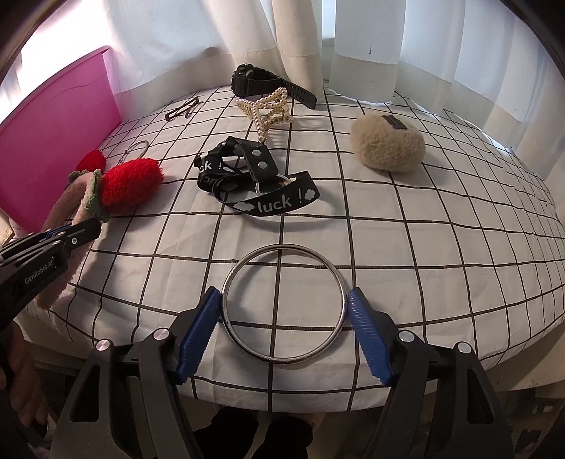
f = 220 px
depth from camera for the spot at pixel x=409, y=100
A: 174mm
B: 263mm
B
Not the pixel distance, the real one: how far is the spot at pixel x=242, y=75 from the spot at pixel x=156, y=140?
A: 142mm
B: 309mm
A
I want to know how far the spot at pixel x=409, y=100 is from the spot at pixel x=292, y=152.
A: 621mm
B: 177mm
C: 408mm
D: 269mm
D
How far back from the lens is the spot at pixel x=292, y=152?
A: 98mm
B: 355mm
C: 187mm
C
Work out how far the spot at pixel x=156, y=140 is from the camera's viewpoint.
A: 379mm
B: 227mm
B
